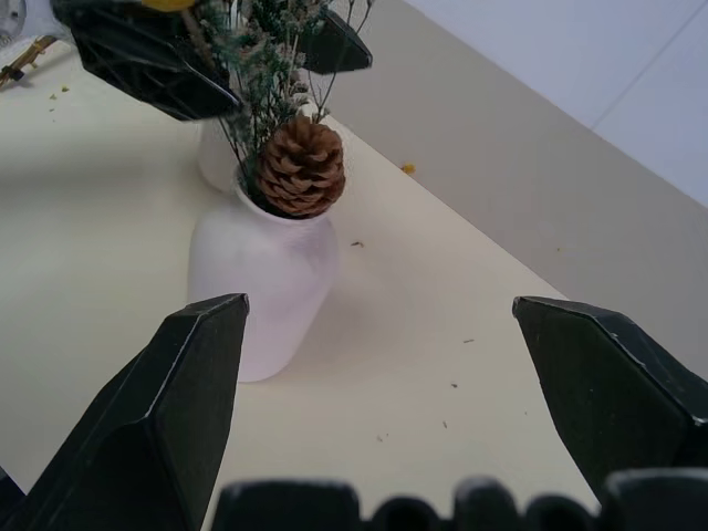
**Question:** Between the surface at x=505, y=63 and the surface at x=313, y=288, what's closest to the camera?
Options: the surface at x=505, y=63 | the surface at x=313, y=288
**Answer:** the surface at x=313, y=288

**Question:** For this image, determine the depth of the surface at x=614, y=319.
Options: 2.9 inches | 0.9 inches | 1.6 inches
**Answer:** 2.9 inches

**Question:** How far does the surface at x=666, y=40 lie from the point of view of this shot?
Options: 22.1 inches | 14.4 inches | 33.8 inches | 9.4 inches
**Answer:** 22.1 inches

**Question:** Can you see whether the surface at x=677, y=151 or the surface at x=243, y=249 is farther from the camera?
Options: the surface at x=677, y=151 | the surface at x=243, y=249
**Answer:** the surface at x=677, y=151

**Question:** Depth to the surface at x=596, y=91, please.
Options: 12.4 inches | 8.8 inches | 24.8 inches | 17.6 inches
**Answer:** 24.8 inches

